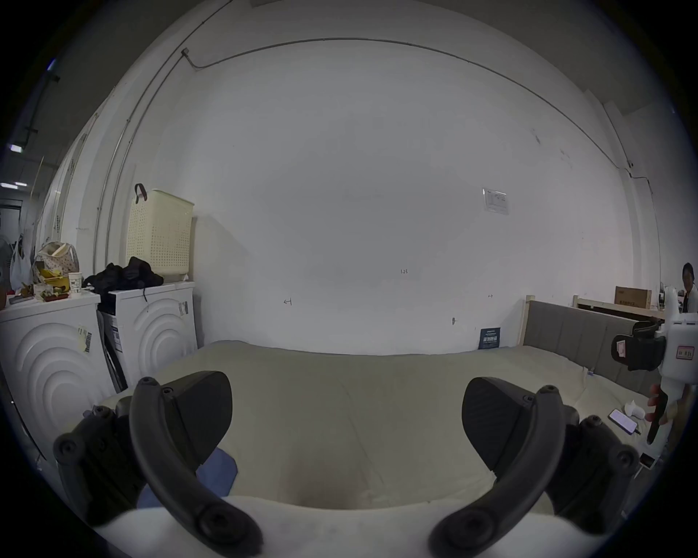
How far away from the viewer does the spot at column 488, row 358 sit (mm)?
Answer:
I'd estimate 945 millimetres.
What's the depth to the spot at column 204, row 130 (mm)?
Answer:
That's 1087 millimetres.
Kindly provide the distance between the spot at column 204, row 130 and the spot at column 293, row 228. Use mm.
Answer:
Around 1253 millimetres.
